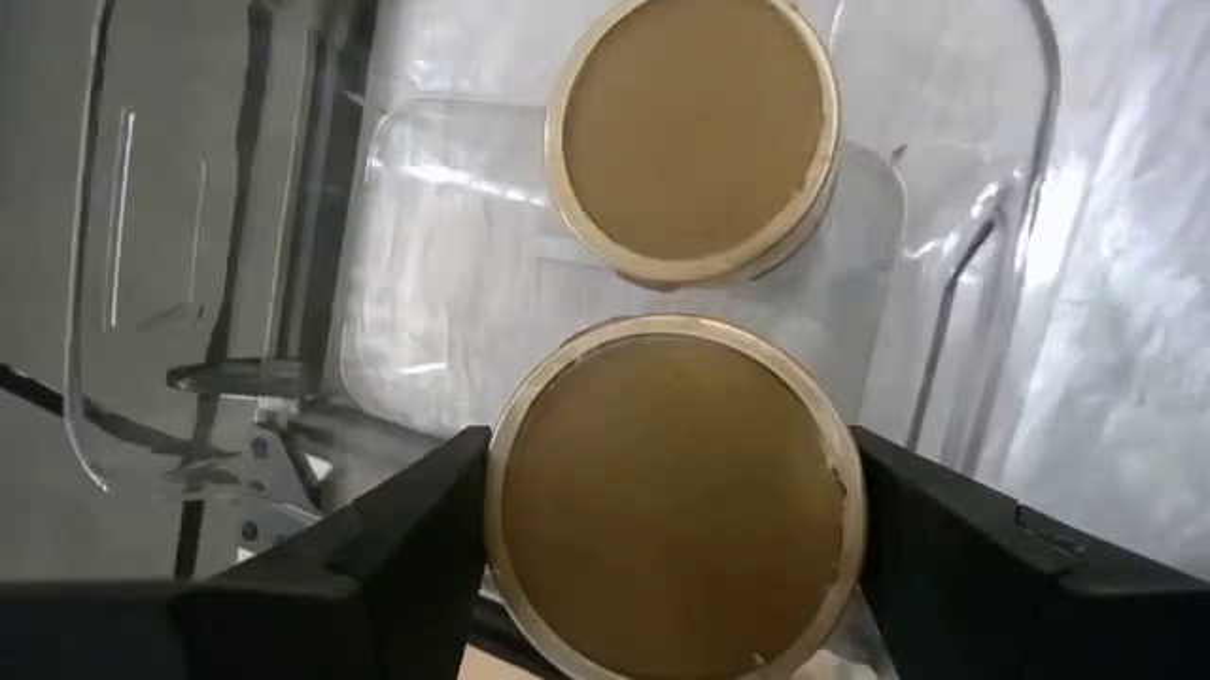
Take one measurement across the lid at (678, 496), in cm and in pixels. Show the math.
Physical size ≈ 5.5 cm
Edge pixels: (486, 496), (864, 496)
Size in the image = 864 - 486 = 378 px
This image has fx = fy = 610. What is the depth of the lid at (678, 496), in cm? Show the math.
Distance = focal length * physical size / size in the image = 610 * 5.5 / 378 = 8.9 cm
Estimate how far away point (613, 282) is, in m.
0.250
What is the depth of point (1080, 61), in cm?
19.1
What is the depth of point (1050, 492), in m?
0.202
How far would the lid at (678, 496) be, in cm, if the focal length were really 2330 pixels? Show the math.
Distance = focal length * physical size / size in the image = 2330 * 5.5 / 378 = 33.9 cm
